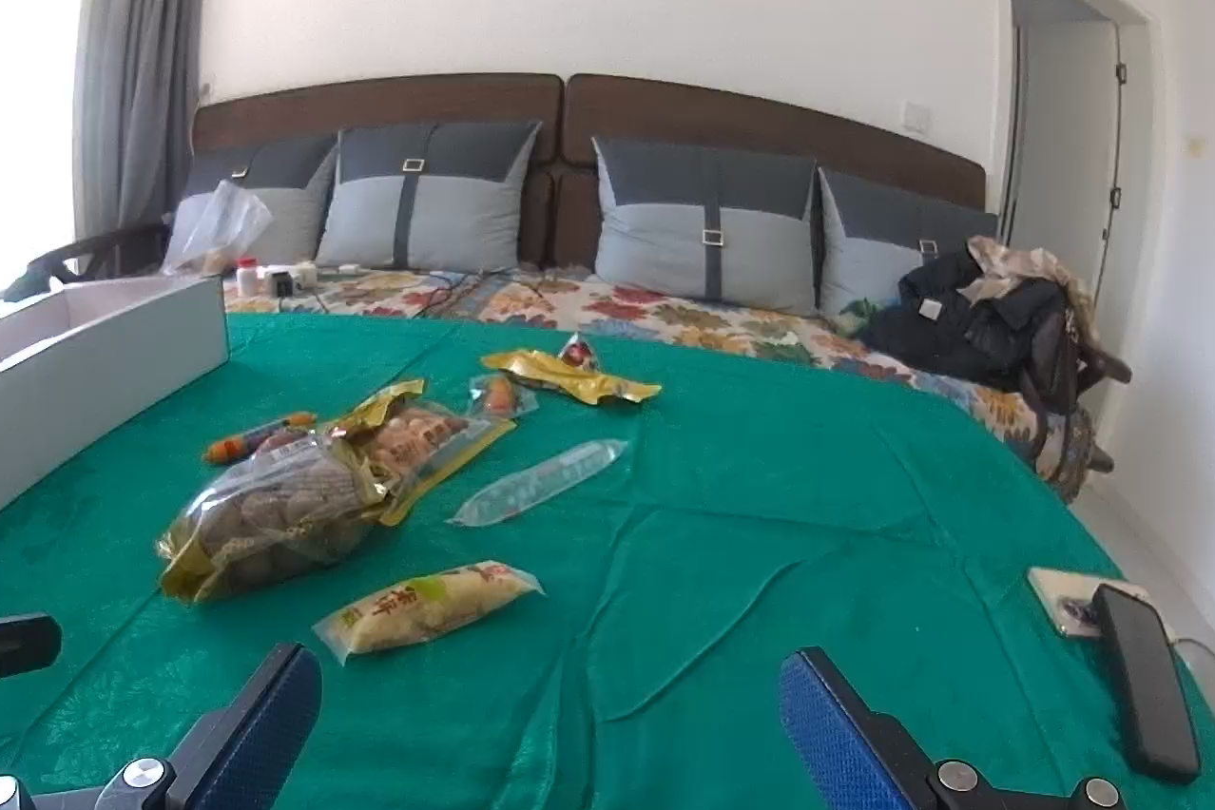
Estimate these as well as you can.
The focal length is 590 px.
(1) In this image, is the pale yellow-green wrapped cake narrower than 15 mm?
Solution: No.
